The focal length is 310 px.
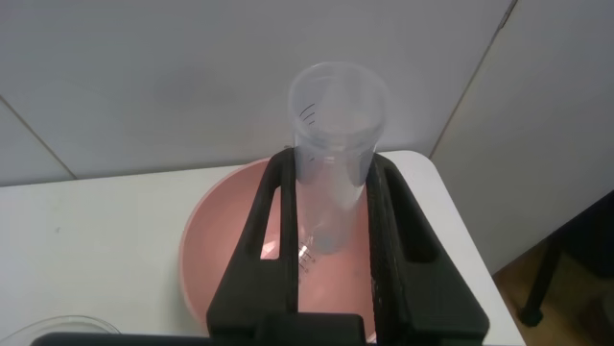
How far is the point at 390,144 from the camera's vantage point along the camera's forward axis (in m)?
0.35

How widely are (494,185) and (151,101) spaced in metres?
0.47

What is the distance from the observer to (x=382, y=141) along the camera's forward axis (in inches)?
13.61

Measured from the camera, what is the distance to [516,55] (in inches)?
10.85

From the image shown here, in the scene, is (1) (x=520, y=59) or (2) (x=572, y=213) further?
(2) (x=572, y=213)

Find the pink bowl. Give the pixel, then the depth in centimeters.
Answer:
(221, 251), 23.8 centimeters

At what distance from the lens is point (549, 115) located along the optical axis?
0.35 metres

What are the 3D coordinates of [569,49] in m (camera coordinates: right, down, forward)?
(0.239, -0.114, 0.278)

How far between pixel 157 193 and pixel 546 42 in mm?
386

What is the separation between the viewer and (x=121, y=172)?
0.33 meters

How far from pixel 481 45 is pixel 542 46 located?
6.0 cm

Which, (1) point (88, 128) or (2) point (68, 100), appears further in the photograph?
(1) point (88, 128)

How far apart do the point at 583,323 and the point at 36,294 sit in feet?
4.15

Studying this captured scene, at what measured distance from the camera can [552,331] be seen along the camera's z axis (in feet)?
2.90

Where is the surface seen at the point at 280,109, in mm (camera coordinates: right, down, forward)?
(-22, -63, 290)

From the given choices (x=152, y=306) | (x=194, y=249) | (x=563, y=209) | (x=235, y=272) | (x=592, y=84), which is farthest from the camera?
(x=563, y=209)

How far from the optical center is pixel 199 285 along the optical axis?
0.660ft

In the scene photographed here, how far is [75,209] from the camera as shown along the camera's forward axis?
0.30 meters

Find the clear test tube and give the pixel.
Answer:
(335, 144)
